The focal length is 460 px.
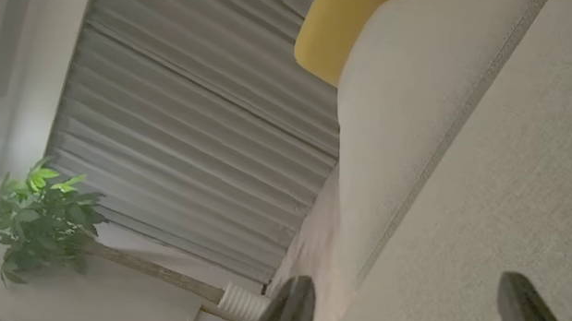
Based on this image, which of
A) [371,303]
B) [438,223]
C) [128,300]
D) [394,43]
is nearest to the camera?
[438,223]

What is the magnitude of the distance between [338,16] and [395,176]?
2329mm

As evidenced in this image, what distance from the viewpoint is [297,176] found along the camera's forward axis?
13.517ft

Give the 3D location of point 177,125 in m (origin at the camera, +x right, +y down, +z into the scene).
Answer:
(-0.846, -0.256, 4.136)

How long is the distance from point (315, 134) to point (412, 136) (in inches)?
131.88

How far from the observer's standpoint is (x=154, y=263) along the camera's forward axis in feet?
12.57

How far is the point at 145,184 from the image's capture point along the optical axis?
14.117 feet

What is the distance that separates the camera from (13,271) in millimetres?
3327

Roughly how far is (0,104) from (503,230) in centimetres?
450.1

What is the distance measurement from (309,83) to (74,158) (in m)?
2.04

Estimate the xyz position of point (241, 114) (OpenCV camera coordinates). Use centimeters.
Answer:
(-33.7, -35.5, 404.0)

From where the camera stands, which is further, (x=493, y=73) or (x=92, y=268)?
(x=92, y=268)

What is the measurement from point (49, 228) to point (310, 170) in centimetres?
193.3

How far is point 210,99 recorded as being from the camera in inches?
159.08

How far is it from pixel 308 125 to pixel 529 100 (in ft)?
12.11

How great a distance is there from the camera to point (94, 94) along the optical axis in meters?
4.15

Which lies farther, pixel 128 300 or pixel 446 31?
pixel 128 300

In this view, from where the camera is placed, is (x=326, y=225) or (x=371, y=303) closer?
(x=371, y=303)

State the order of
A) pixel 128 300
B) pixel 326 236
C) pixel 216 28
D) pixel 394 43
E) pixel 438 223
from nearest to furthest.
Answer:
pixel 438 223, pixel 394 43, pixel 326 236, pixel 128 300, pixel 216 28

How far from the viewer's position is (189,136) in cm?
414.2

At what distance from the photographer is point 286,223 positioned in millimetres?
4266

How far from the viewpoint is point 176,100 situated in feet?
13.38

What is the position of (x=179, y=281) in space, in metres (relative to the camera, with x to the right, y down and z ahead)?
(-0.826, 0.955, 3.741)
